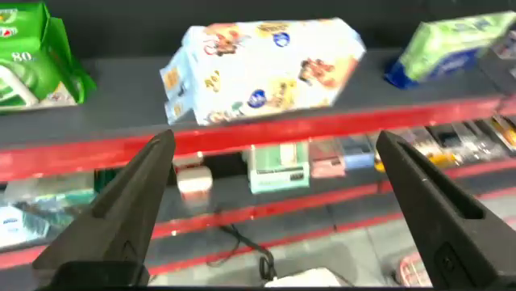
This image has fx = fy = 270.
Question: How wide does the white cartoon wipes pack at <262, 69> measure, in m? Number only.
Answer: 0.113

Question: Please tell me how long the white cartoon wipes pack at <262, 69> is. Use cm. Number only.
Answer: 25.1

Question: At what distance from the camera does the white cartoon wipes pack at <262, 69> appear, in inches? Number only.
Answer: 11.3

